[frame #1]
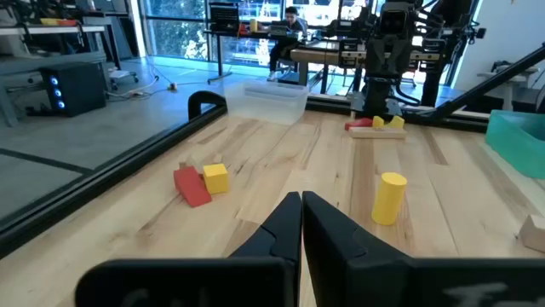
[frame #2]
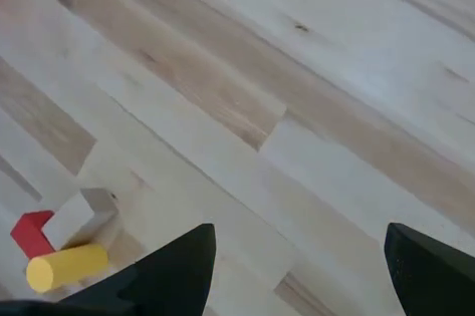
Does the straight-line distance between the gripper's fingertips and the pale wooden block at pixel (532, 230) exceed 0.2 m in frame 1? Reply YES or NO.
YES.
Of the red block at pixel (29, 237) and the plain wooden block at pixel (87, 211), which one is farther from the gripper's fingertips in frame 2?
The red block.
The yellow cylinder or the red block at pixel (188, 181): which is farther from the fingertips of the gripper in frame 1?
The red block.
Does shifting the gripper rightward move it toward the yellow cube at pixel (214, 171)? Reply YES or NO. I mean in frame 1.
NO.
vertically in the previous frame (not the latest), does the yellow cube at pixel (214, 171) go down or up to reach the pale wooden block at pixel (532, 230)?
Down.
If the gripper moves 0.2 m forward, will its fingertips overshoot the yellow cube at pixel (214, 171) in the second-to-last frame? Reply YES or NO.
NO.
